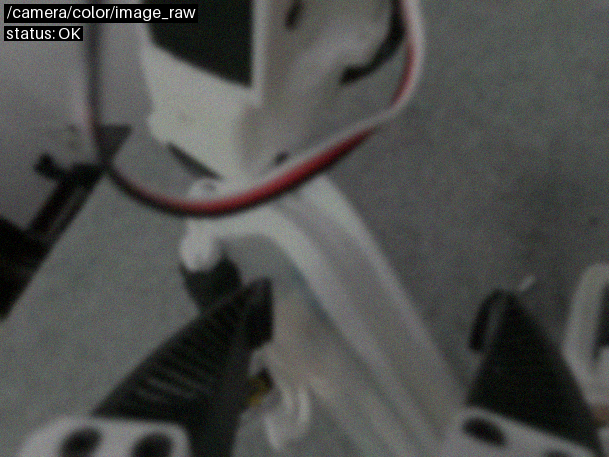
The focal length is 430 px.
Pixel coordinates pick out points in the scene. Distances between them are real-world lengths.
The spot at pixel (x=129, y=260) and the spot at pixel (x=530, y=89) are forty-three centimetres apart.
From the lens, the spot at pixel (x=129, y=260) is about forty-six centimetres away.
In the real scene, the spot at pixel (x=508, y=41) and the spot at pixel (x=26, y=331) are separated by fifty-eight centimetres, point to point.
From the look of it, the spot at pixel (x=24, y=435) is thirty-eight centimetres from the camera.
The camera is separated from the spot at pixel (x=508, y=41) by forty-four centimetres.
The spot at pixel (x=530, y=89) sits thirty-nine centimetres from the camera.
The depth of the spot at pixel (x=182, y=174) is fifty-one centimetres.
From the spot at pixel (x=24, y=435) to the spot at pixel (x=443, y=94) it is fifty centimetres.
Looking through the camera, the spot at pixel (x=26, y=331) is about forty-six centimetres away.
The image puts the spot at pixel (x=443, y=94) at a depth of forty-three centimetres.
